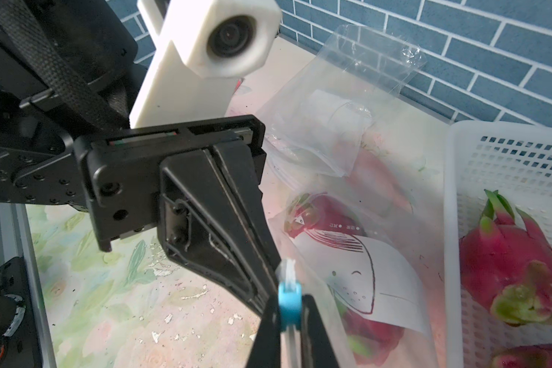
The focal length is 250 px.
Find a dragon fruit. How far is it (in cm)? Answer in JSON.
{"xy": [514, 281], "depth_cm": 24.7}
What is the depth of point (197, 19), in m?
0.083
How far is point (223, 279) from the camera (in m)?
0.134
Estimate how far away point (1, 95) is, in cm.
13.6
